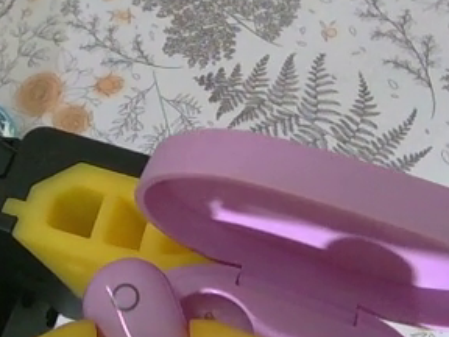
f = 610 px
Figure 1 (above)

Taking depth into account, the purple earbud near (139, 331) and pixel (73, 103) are 37.3cm apart.
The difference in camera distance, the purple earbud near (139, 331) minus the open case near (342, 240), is -2.3cm.
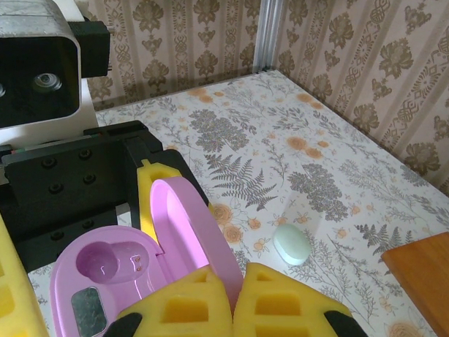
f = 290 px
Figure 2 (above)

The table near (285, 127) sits 62.1cm from the camera.
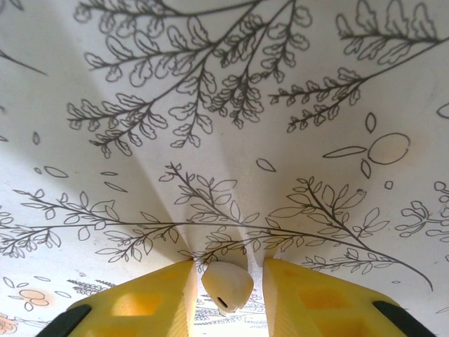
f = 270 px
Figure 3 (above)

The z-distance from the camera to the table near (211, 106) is 5.5cm.
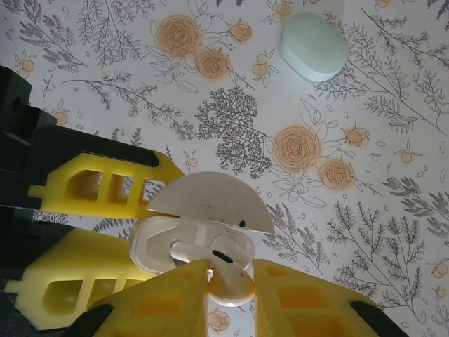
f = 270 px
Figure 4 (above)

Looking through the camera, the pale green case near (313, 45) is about 22.1cm away.
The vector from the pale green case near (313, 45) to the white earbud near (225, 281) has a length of 20.2cm.
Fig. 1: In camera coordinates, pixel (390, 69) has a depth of 41.7cm.
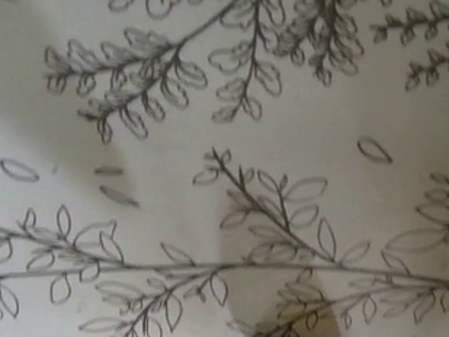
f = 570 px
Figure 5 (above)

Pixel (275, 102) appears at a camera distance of 7.4cm.
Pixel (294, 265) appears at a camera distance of 9.0cm.
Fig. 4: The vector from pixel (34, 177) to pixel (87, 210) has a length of 1.8cm.
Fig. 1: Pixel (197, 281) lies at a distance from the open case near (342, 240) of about 2.6cm.
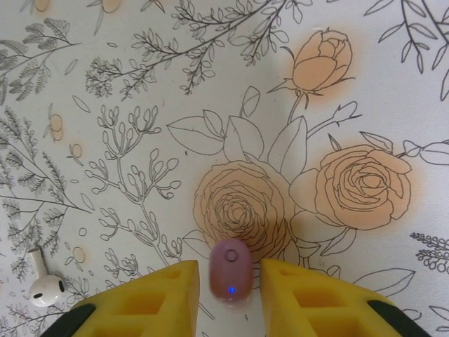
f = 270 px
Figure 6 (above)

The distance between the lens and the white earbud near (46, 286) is 14.4cm.
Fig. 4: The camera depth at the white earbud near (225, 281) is 9.2cm.
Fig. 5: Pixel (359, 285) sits 9.0cm from the camera.
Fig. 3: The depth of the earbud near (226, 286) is 8.5cm.
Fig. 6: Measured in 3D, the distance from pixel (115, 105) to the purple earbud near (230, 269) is 8.5cm.
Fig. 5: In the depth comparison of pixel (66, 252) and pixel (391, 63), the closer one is pixel (391, 63).
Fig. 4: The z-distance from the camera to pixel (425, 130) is 24.2cm.
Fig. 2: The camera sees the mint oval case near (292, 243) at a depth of 39.4cm.
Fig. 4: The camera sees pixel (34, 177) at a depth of 7.8cm.
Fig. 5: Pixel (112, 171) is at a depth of 8.4cm.
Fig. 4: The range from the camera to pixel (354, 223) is 23.6cm.
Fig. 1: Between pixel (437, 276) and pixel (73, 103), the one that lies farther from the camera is pixel (73, 103).
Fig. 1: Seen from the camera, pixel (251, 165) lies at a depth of 8.3cm.
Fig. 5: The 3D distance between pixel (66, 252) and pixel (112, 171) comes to 1.9cm.
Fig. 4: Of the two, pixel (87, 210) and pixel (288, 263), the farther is pixel (288, 263).
